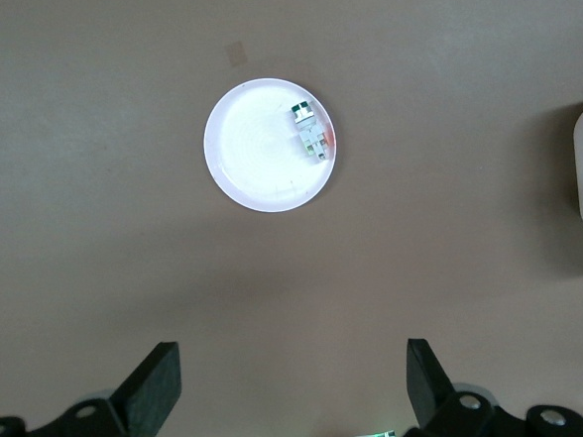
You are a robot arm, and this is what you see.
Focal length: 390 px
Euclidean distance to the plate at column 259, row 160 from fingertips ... 41.8 centimeters.
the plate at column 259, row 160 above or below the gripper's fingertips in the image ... Above.
